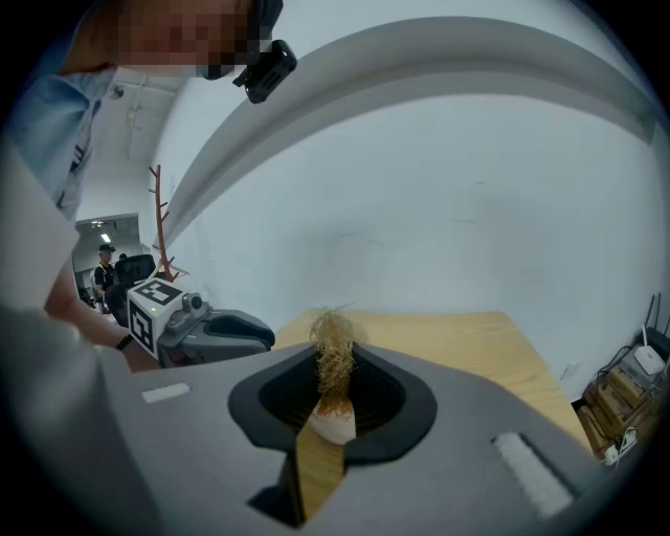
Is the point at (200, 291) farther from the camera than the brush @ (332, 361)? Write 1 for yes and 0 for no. 1
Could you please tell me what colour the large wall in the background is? White or pale grey.
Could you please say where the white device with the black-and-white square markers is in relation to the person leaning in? It is next to the person's arm, on the left side of the view.
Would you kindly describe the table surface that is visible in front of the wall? It is a light, wood-coloured tabletop.
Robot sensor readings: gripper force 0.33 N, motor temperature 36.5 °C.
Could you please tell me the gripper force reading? The gripper force reading is 0.33 N.
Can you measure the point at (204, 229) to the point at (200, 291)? 549 millimeters
